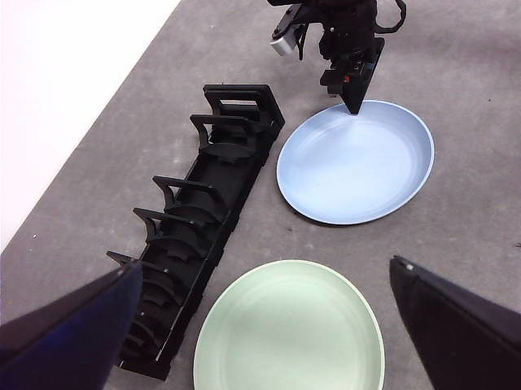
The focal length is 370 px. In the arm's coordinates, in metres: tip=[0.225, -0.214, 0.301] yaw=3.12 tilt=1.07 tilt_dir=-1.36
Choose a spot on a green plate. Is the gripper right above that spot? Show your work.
Green plate: at (289, 329)
Spot straight below the gripper: below the image
Error right in the image ≈ -0.090 m
Error up in the image ≈ 0.073 m
Image right, in the arm's axes = (cos(yaw), sin(yaw)) = (cos(3.12), sin(3.12)) = (-1.000, 0.022)
Image up, in the arm's axes = (-sin(yaw), cos(yaw)) = (-0.022, -1.000)
Move = error right × image right + error up × image up = -0.090 × (-1.000, 0.022) + 0.073 × (-0.022, -1.000) = (0.088, -0.075) m
New position = tip + move = (0.225, -0.214) + (0.088, -0.075) = (0.313, -0.289) m
Distance to move = √(0.088² + (-0.075)²) = 0.116 m
Lined up (within 0.02 m)? 0.116 ≥ 0.02, so no
